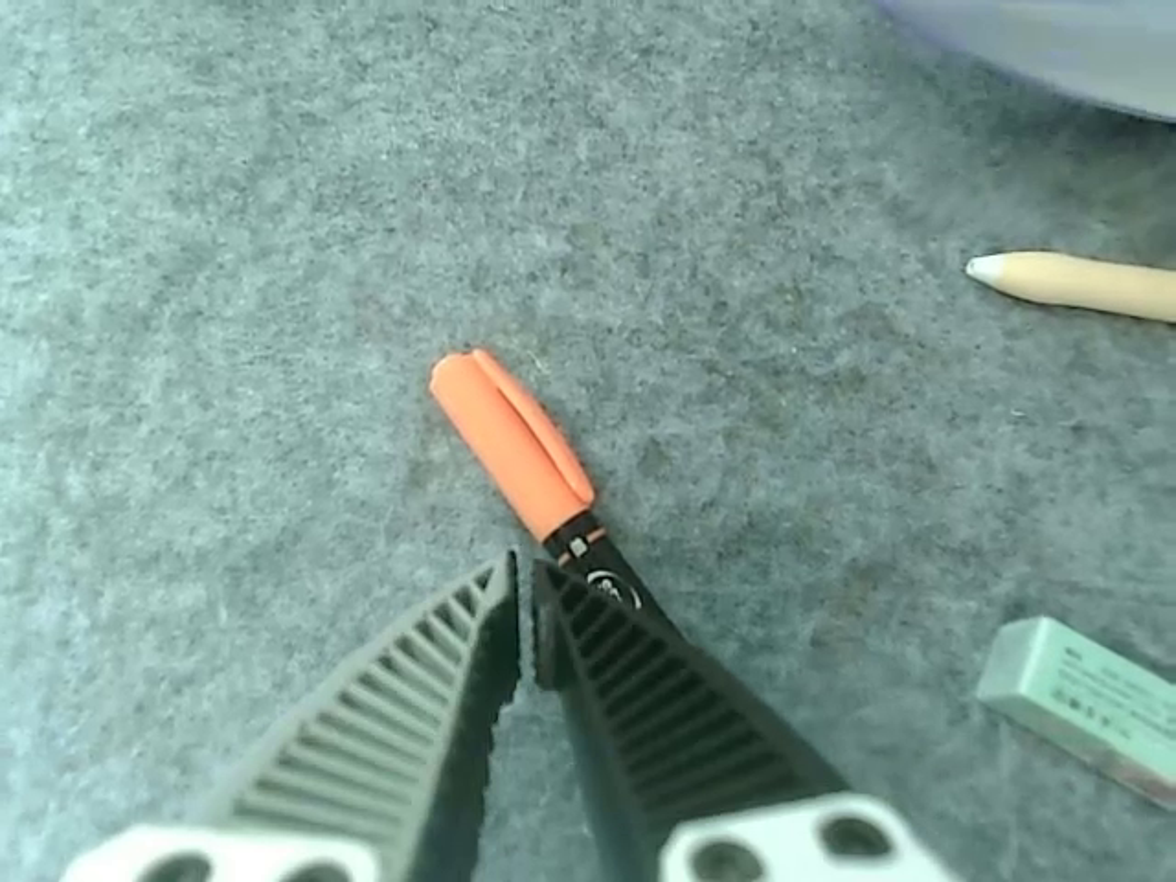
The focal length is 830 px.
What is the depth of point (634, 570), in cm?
16.0
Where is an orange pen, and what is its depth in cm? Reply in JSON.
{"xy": [528, 458], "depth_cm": 15.3}
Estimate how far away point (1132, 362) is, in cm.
18.4
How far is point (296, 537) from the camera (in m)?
0.157
